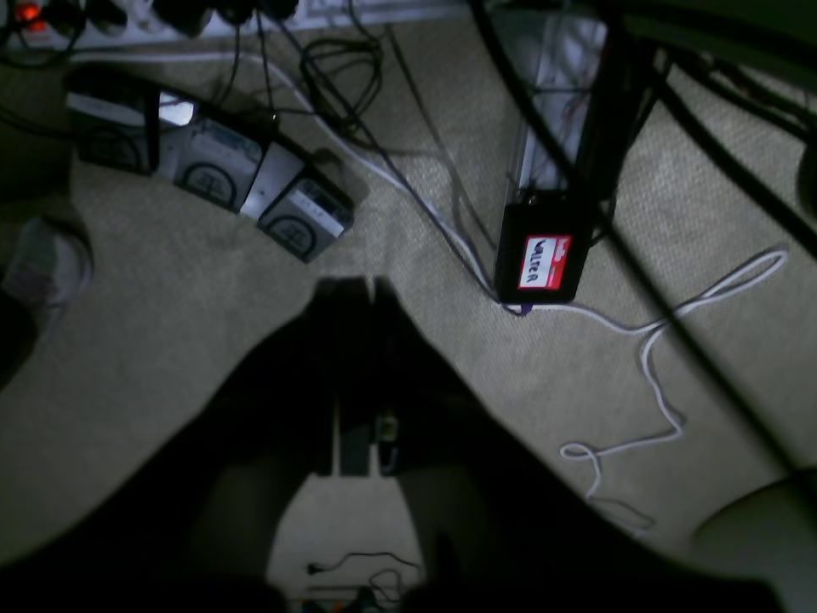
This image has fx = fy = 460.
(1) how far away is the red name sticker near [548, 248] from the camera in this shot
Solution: Approximately 53.4 centimeters.
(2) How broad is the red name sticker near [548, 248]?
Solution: It's about 4.9 centimeters across.
